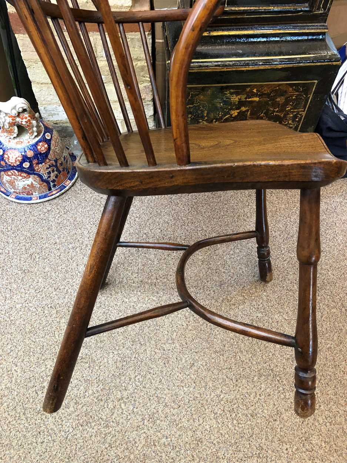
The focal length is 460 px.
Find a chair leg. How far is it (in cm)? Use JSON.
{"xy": [307, 303], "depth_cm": 80.1}
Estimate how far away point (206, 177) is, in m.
0.72
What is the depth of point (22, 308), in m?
1.15
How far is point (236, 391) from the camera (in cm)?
98.4
